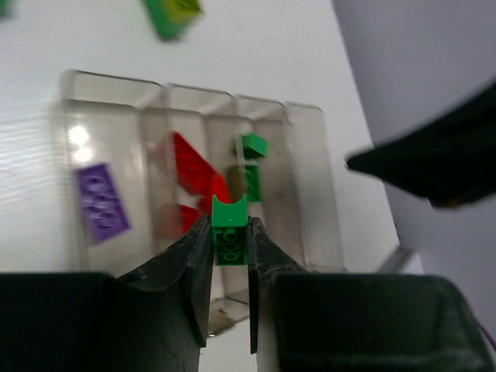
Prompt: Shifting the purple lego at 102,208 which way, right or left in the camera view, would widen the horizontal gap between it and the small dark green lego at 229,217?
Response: left

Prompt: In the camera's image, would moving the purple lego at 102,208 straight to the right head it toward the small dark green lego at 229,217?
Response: yes

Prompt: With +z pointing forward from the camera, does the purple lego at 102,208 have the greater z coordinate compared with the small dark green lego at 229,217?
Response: yes

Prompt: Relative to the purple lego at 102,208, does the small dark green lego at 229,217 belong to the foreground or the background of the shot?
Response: the foreground

